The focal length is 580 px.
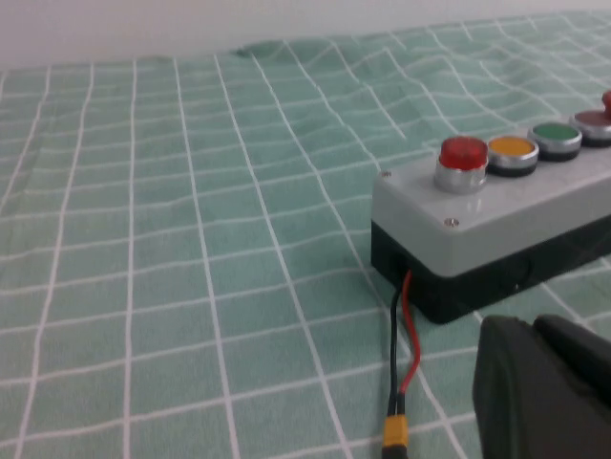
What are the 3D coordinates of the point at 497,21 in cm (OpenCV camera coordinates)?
(26.3, -28.5, 77.2)

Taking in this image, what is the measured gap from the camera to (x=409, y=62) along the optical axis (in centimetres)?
65.8

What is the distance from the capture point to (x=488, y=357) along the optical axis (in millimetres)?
106

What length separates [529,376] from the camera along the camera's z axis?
3.53 inches

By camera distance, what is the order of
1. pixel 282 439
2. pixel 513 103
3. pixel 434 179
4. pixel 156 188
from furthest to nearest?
pixel 513 103
pixel 156 188
pixel 434 179
pixel 282 439

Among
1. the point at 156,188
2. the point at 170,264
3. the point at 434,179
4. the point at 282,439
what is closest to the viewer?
the point at 282,439

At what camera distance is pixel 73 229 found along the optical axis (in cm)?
41.7

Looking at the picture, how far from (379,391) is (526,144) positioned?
0.516 feet

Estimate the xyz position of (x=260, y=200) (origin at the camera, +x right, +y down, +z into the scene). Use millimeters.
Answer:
(-30, -28, 437)

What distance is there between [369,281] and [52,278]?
7.94 inches

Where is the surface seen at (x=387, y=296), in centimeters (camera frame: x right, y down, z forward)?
(5.2, 3.5, 33.9)

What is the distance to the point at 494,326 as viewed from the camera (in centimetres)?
10.9

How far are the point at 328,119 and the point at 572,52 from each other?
32.3cm

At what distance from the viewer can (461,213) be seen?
293 mm

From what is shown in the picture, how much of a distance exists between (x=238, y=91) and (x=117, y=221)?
257 mm

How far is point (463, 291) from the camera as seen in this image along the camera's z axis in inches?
12.18

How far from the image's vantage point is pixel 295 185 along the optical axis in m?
0.452

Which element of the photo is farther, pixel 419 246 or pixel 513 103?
pixel 513 103

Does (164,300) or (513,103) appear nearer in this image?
(164,300)

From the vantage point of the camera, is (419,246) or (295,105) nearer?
(419,246)

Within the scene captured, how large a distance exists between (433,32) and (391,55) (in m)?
0.112

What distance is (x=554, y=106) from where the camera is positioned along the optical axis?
1.775 ft

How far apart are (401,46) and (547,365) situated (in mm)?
667
